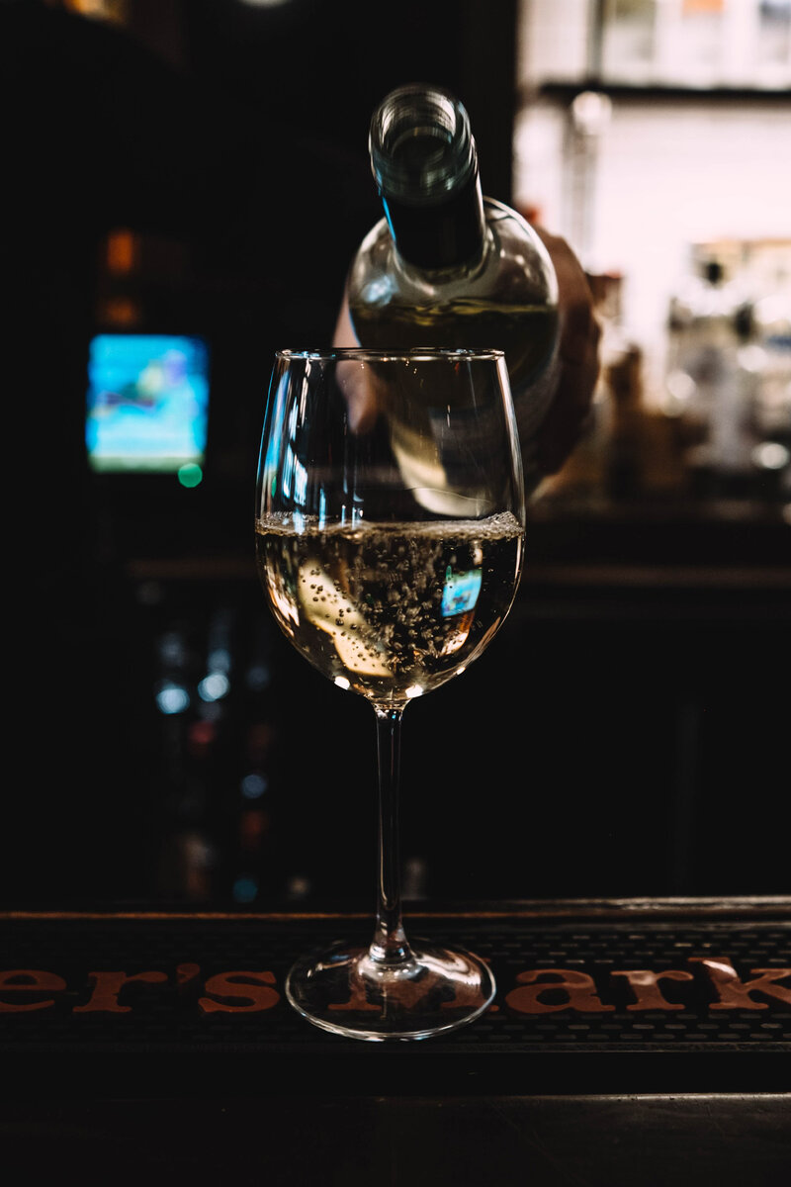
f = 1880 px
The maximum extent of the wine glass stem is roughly 0.082 m.
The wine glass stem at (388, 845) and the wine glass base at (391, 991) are 0.045 m apart.
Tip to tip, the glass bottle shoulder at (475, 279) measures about 0.074 m.
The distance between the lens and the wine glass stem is 0.594 m.
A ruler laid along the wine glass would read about 0.213 m.
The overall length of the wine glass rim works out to 0.069 m.
